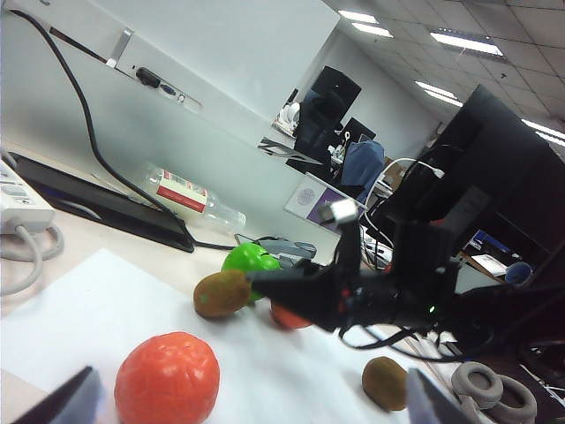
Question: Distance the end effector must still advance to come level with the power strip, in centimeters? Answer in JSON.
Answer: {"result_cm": 27.4}

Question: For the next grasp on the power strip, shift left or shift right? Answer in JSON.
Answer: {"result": "left"}

